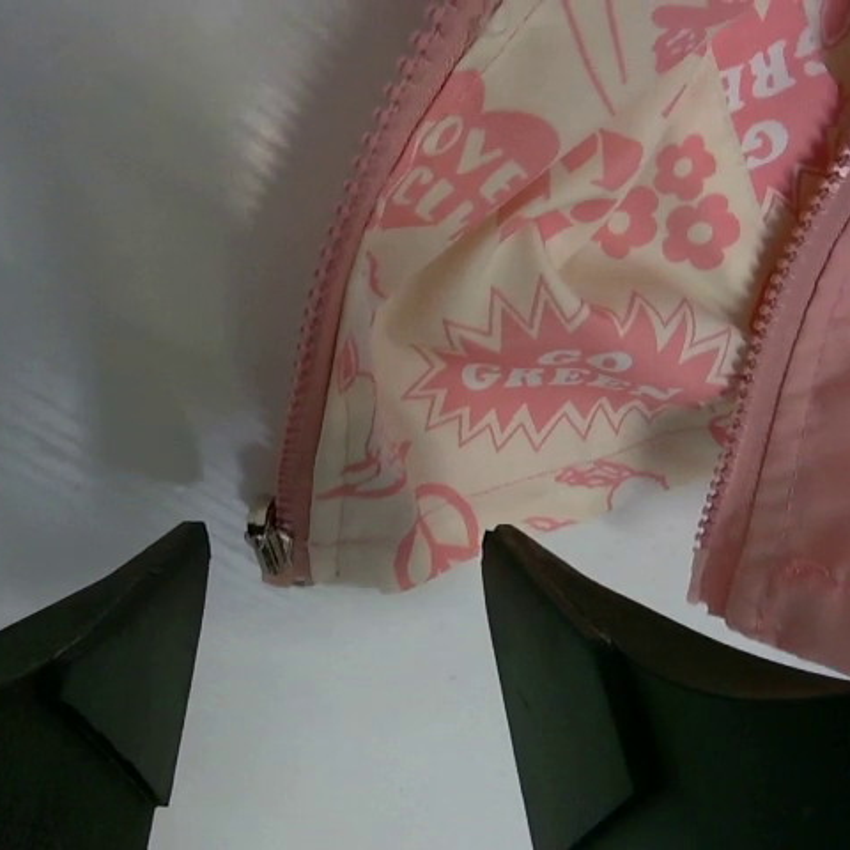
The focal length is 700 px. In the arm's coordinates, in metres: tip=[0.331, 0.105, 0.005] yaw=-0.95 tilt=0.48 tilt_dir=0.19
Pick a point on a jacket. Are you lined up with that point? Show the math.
Jacket: at (840, 445)
Where the gripper would land: (337, 521)
Offset right in the image ≈ 0.106 m
Offset up in the image ≈ 0.018 m
Image right, in the arm's axes = (cos(yaw), sin(yaw)) = (cos(-0.95), sin(-0.95)) = (0.582, -0.813)
Image up, in the arm's axes = (-sin(yaw), cos(yaw)) = (0.813, 0.582)
Move = offset right × image right + offset up × image up = 0.106 × (0.582, -0.813) + 0.018 × (0.813, 0.582) = (0.076, -0.076) m
Goal = tip + move = (0.331, 0.105) + (0.076, -0.076) = (0.407, 0.029) m
Distance to move = √(0.076² + (-0.076)²) = 0.107 m
Lined up (within 0.02 m)? 0.107 ≥ 0.02, so no
